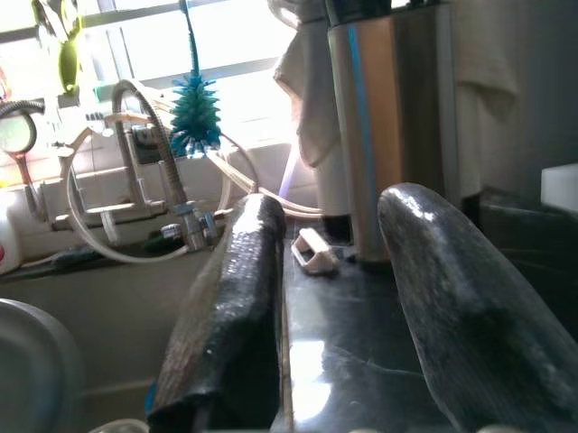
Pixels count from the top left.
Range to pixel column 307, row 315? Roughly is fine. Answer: approx. 29 cm
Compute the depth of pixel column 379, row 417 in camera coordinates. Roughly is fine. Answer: approx. 19 cm
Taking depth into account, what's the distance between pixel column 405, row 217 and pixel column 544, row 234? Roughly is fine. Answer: approx. 36 cm
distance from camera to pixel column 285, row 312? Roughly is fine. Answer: approx. 30 cm
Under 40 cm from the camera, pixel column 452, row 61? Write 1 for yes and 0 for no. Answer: 1
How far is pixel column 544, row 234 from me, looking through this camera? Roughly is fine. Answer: approx. 36 cm
